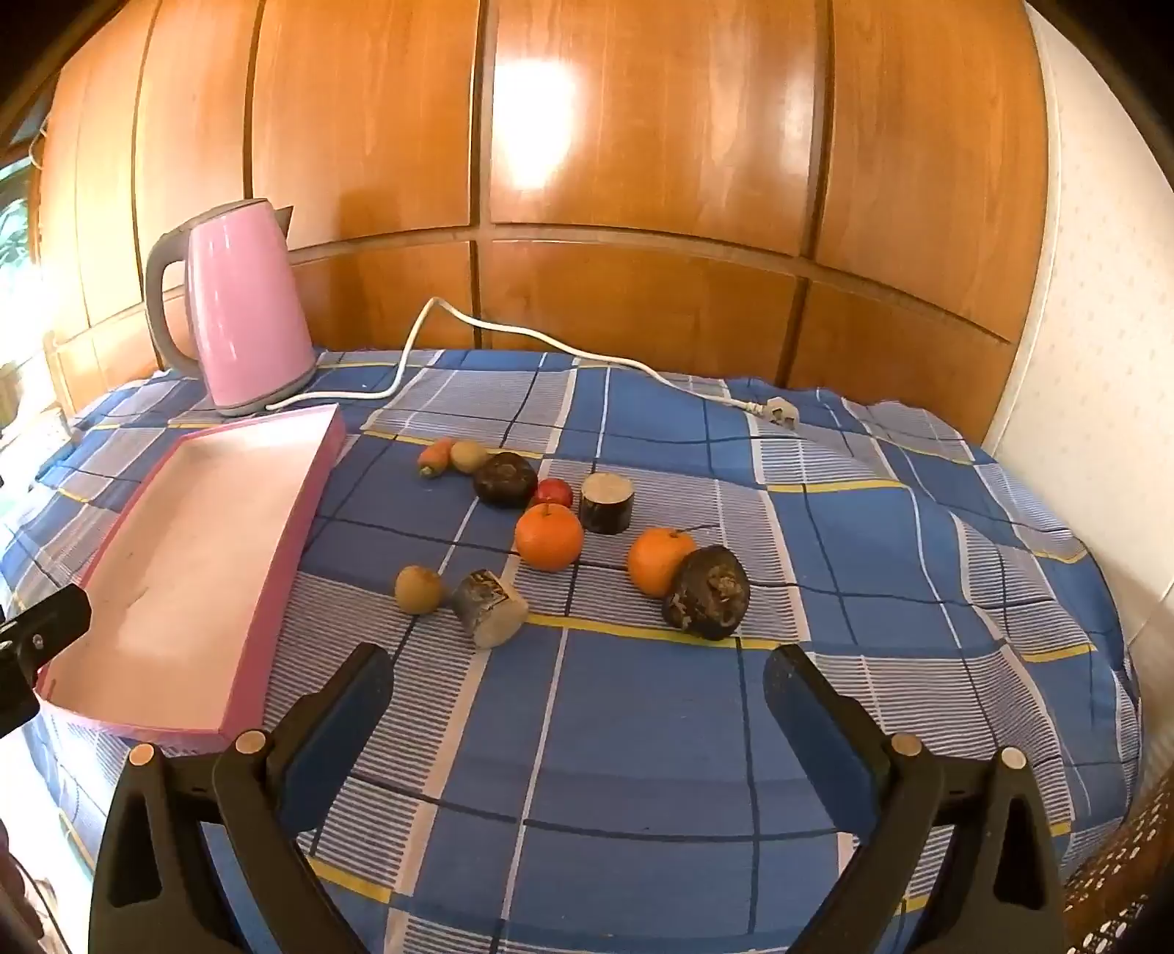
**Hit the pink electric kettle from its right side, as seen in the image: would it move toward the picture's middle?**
no

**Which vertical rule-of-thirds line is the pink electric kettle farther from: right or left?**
right

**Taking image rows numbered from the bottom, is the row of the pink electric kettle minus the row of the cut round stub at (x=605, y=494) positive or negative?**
positive

